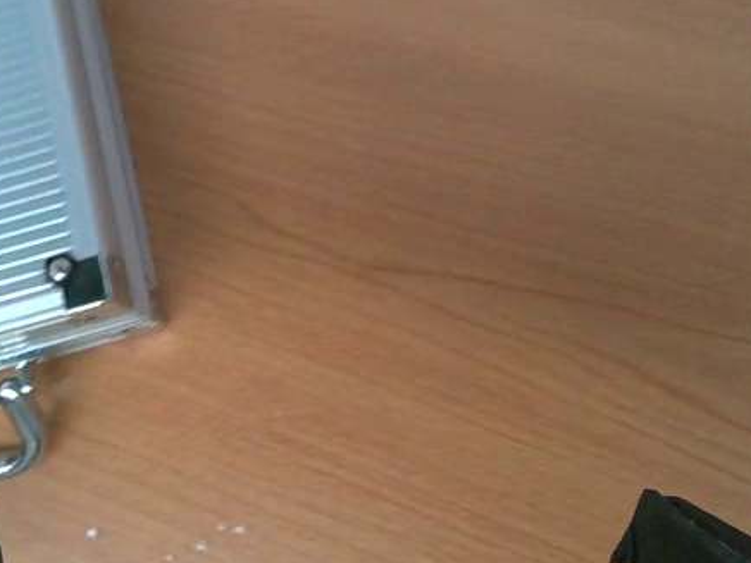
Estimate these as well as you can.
Input: Based on this wrist cam shot, is the chrome handle left of where the TCP is now? Answer yes or no.
Output: yes
Input: Tell me the distance between the camera and the chrome handle. I need it in mm.
Output: 240 millimeters
